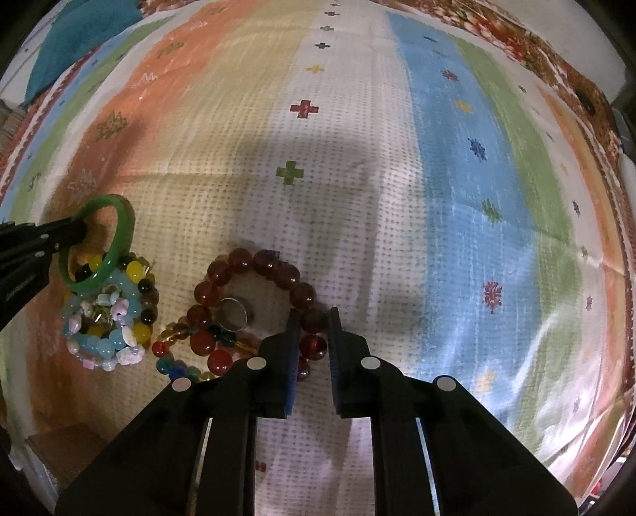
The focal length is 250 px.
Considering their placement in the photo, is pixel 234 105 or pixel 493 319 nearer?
pixel 493 319

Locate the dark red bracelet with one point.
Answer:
(254, 262)

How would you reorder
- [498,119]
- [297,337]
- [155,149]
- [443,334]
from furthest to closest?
[498,119] → [155,149] → [443,334] → [297,337]

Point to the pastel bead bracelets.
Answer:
(105, 322)

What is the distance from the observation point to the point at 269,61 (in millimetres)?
168

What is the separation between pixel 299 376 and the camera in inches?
4.35

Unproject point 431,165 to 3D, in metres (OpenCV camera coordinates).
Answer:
(0.078, -0.064, 0.146)

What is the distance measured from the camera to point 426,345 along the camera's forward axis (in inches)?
4.68

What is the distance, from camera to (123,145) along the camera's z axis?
14.1 cm

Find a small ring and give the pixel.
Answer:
[235,316]

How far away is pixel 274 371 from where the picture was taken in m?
0.077

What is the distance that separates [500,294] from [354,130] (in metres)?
0.150

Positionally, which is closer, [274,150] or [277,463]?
[277,463]

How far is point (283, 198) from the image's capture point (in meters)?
0.135

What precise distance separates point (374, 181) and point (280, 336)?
0.103 m

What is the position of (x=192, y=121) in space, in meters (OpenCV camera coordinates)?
(-0.096, -0.106, 0.148)

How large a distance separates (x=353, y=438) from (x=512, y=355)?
12.2 centimetres

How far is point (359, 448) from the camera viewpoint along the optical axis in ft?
0.338

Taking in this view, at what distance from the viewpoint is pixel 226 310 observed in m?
0.119

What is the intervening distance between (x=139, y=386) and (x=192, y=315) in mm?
63
